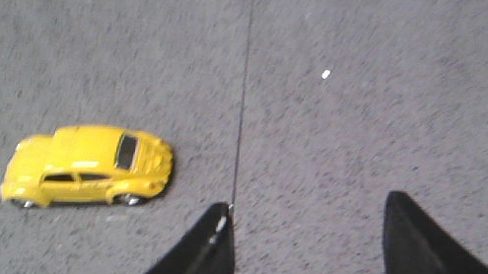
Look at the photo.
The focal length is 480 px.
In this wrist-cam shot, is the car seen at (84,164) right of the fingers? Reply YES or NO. NO
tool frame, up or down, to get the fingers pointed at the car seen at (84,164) down
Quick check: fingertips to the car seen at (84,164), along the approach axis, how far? ~16.5 centimetres
